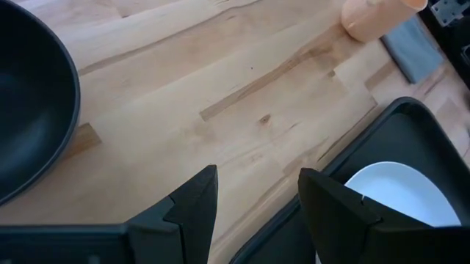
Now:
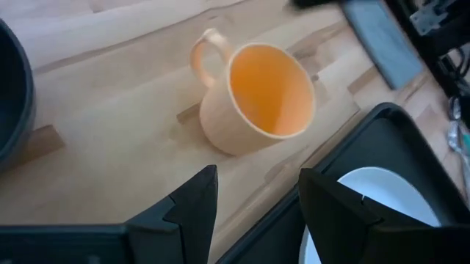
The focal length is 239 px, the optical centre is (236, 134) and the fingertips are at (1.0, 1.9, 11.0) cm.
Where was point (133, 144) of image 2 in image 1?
[161, 140]
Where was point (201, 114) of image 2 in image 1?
[223, 110]
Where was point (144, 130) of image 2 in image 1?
[171, 127]
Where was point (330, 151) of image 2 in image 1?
[348, 145]
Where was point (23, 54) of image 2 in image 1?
[72, 62]
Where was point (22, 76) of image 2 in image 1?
[70, 82]
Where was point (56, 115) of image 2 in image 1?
[94, 114]
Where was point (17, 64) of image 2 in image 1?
[67, 71]
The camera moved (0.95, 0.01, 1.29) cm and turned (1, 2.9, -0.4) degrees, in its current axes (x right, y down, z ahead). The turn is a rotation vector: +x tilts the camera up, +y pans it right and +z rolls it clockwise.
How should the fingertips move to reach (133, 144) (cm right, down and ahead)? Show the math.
Match in image 1: (161, 140)
Lens distortion: small, but the parallax is too slight for a reliable depth
Depth ≈ 22.4 cm
Right of the camera ≈ -9.8 cm
Down from the camera ≈ 0.9 cm
From the fingertips = (right, down, depth) − fingertips = (-9.8, 0.9, 22.4) − (1.0, 1.9, 11.0) = (-10.8, -1.0, 11.4) cm
If I closed now, would that point be between the fingertips? no
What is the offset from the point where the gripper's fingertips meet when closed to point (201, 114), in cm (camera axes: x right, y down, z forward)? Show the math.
Match in image 1: (223, 110)
Lens distortion: small
Without the rotation = (223, 110) rotated by (-1, -2.9, 0.4) degrees = (211, 114)
Parallax in x = 211 − 201 = 10 px
Pixels from centre = 211 − 236 = -25 px
Depth = (focal length × move right − pixels from centre × move ahead) ÷ parallax = (239 × 0.95 − (-25) × 1.29) ÷ 10 = (227.05 − (-32.25)) ÷ 10 = 259.3 ÷ 10 = 25.9 cm
Right of the camera = (x − centre x) × depth ÷ focal length = (201 − 236) × 25.9 ÷ 239 = -3.8 cm
Down from the camera = (y − centre y) × depth ÷ focal length = (114 − 134) × 25.9 ÷ 239 = -2.2 cm
From the fingertips = (right, down, depth) − fingertips = (-3.8, -2.2, 25.9) − (1.0, 1.9, 11.0) = (-4.8, -4.1, 14.9) cm
If I closed now, would that point be between the fingertips? no
